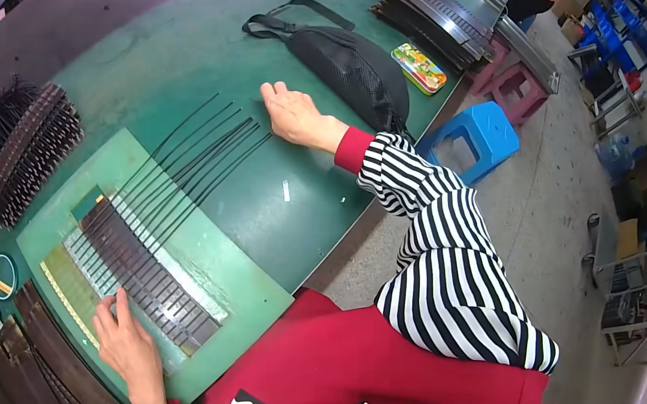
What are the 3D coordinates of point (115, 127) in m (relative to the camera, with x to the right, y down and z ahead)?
(-0.353, -0.126, 0.404)

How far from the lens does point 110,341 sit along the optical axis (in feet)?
0.87

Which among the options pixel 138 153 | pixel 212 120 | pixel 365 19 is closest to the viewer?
pixel 138 153

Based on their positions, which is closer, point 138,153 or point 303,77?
point 138,153

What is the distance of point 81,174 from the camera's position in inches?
14.26

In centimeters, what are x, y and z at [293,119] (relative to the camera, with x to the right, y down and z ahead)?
(-4.3, -12.0, 42.0)

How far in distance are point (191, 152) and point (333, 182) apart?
23.5cm

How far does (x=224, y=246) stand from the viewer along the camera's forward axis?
401mm

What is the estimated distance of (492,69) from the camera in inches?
59.48

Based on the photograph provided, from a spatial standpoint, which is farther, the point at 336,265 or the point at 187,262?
the point at 336,265

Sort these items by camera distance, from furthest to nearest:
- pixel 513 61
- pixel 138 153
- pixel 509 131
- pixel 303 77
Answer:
1. pixel 513 61
2. pixel 509 131
3. pixel 303 77
4. pixel 138 153

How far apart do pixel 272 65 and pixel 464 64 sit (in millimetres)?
448

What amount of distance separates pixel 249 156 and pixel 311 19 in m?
0.38

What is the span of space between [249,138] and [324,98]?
156 mm

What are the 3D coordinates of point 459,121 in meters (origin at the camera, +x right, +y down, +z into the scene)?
(0.592, -0.333, 1.140)

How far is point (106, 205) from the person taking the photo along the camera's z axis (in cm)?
36.4

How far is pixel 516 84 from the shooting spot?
5.714 feet

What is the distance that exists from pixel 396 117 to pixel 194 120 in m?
0.35

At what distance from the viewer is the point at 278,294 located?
0.40m

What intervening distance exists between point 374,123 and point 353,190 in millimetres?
132

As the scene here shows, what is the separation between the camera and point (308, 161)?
0.48 metres

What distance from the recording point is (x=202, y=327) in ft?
1.18

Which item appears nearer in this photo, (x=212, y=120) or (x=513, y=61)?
(x=212, y=120)
